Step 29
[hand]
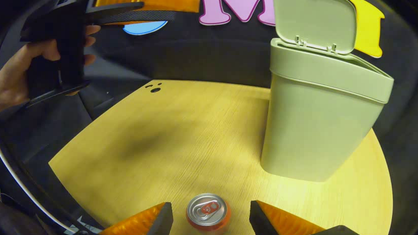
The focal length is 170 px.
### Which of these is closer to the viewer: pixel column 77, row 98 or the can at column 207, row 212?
can at column 207, row 212

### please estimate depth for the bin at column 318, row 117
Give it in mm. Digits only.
191

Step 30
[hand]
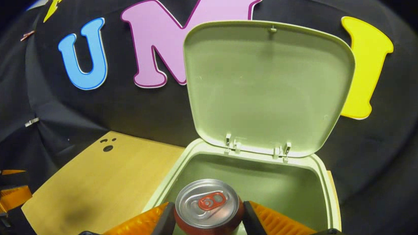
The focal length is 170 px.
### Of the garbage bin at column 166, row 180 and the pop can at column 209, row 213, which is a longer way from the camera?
garbage bin

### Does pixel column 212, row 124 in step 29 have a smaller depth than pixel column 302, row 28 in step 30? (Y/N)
N

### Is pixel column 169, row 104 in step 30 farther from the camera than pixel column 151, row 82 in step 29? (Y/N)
N

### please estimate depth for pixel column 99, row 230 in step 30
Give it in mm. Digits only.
272

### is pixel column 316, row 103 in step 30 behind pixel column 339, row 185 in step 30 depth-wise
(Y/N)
N

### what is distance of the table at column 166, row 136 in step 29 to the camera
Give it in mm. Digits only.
467

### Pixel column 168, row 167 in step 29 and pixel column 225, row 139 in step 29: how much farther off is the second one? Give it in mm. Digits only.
63

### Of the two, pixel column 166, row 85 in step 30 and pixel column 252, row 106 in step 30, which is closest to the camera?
pixel column 252, row 106 in step 30

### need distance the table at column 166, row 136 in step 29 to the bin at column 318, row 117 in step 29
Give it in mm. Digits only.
399

